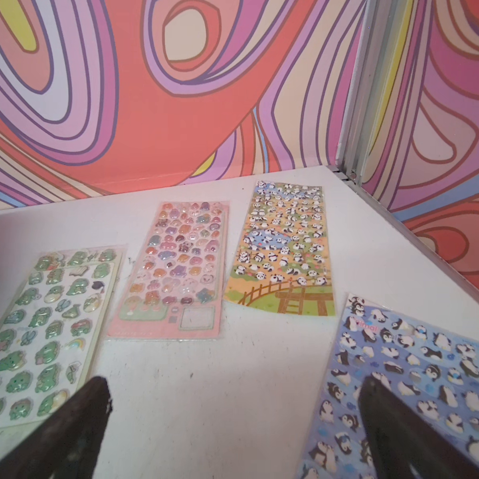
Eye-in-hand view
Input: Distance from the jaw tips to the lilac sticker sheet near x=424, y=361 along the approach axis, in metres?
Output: 0.075
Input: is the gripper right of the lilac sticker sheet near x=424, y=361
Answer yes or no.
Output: No.
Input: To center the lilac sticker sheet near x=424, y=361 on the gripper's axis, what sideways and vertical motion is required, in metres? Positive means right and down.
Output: (0.139, 0.073)
